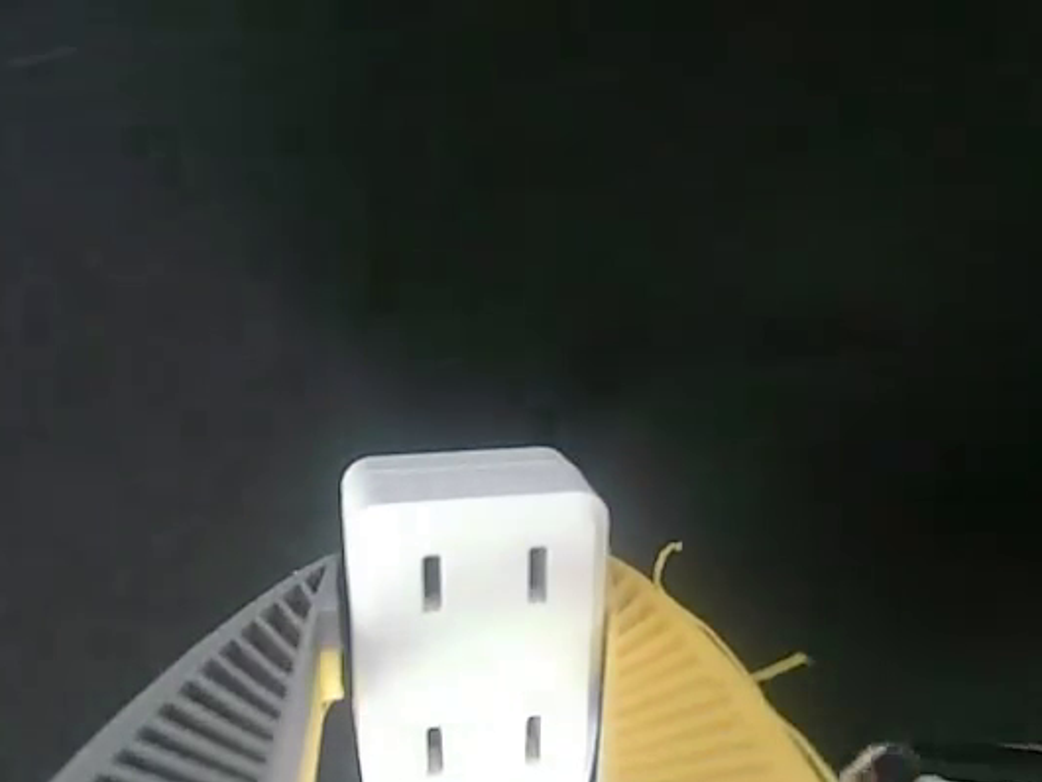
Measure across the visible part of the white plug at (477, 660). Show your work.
Physical size ≈ 3.3 cm
Edges: (353, 668), (600, 654)
Size in pixels = √((600 - 353)² + (668 - 654)²) = 247 px
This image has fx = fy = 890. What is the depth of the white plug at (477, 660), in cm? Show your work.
Distance from the camera = focal length × physical size / size in pixels = 890 × 3.3 / 247 = 11.9 cm
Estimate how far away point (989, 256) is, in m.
0.144
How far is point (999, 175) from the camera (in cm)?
14.0
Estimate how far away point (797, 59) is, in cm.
13.9
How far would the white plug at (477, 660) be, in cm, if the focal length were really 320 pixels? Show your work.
Distance from the camera = focal length × physical size / size in pixels = 320 × 3.3 / 247 = 4.3 cm
